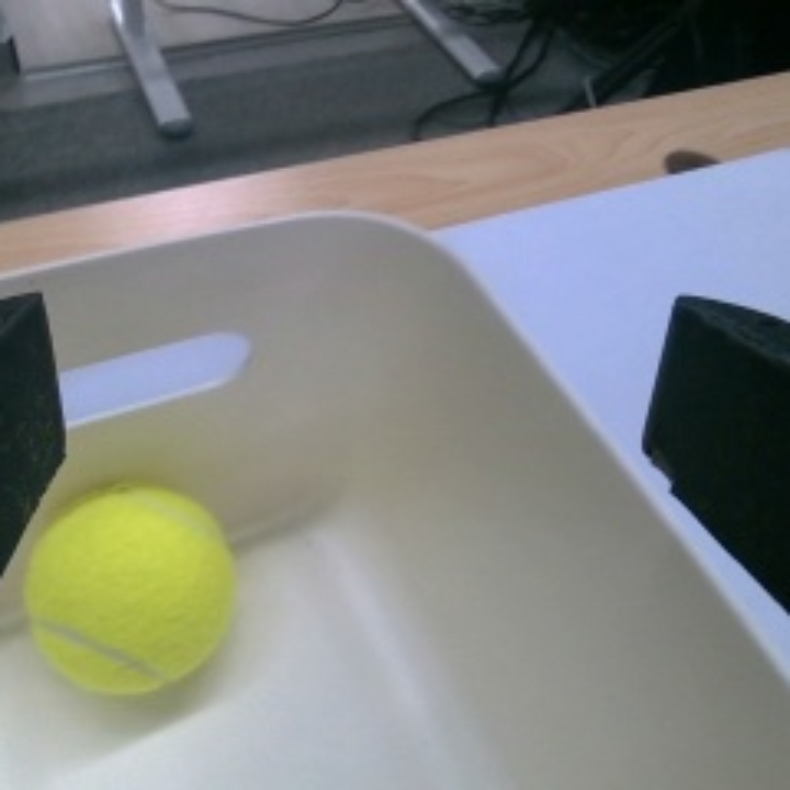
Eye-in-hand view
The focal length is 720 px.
[INFO] distance camera to the ball at 126,587: 21.1 cm
[INFO] the ball at 126,587 real width: 6.5 cm
